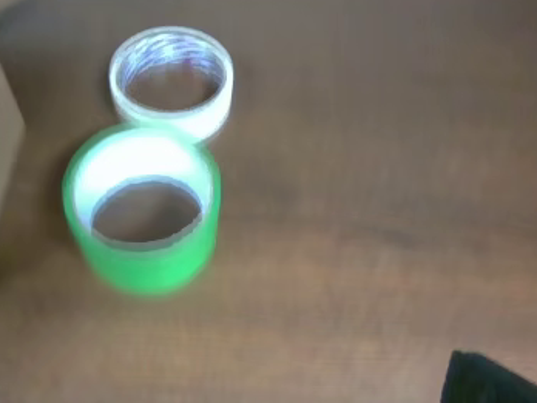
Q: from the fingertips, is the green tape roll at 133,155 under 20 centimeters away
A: Nope.
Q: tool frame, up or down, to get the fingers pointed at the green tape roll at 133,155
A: Down.
